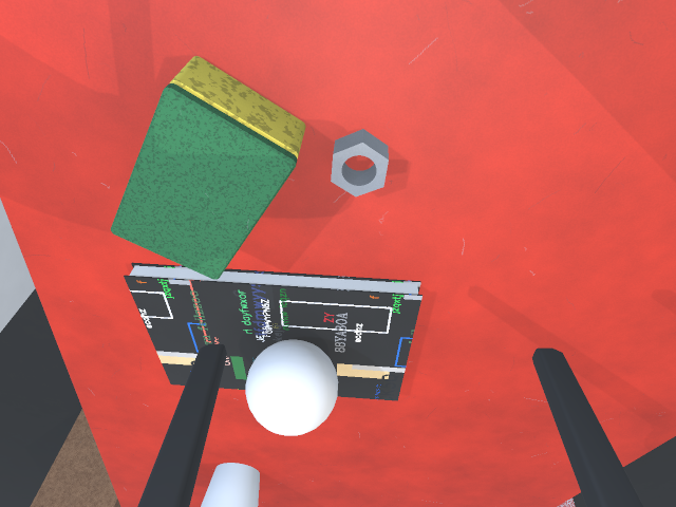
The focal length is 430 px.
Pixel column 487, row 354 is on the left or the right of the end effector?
right
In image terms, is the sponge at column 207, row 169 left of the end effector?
yes
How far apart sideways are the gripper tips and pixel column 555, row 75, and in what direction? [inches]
right by 3.0 in
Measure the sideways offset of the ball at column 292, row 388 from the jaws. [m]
left by 0.040 m
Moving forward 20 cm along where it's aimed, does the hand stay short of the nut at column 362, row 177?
no
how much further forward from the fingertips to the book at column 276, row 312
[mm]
108 mm
